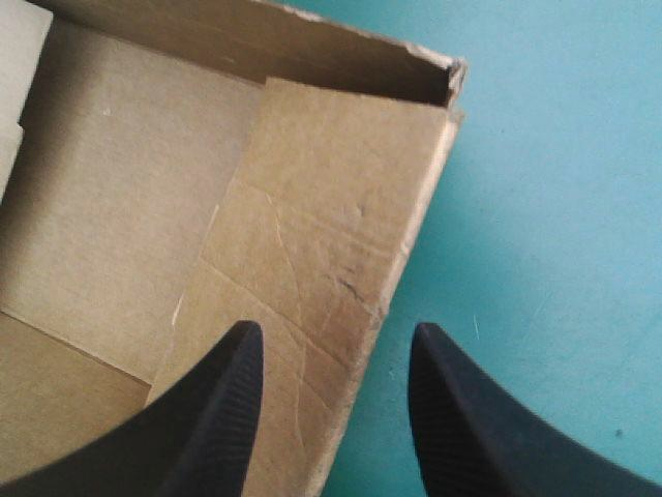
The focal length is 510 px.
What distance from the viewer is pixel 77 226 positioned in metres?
0.277

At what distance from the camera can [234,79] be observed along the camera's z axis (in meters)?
0.255

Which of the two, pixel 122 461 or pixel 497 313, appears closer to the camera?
pixel 122 461

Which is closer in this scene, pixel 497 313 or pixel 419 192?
pixel 419 192

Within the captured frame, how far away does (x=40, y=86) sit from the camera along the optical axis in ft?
0.926

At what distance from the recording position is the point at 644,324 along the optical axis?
8.74 inches

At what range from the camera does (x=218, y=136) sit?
257mm

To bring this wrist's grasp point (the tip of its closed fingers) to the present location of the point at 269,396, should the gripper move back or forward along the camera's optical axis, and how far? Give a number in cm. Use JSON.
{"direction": "forward", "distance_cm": 4.9}

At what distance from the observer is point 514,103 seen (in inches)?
9.31

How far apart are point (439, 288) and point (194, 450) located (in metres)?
0.188

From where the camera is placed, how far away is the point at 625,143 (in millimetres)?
225

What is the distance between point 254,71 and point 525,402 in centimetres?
19.3

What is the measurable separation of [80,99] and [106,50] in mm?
30

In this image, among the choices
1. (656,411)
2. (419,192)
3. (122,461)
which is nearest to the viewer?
(122,461)

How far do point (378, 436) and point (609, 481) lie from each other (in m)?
0.200

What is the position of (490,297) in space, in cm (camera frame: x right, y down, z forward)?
(7.4, 3.4, 23.7)

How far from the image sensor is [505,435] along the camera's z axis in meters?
0.075

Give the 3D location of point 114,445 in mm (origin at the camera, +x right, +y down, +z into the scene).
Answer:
(-29, 30, 70)

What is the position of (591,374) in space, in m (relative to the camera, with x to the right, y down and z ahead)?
(0.115, 0.066, 0.227)

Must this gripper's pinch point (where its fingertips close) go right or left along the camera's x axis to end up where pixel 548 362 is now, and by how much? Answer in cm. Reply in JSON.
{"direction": "right", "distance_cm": 9.7}

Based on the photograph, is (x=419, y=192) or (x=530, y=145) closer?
(x=419, y=192)

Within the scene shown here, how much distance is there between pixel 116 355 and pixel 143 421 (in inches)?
8.48

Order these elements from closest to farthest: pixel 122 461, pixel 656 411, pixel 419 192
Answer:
pixel 122 461 → pixel 419 192 → pixel 656 411

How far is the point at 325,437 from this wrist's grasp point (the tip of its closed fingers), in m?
0.042

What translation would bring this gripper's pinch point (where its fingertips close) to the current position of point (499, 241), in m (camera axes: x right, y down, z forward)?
(0.077, -0.024, 0.114)

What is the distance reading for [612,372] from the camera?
225 mm
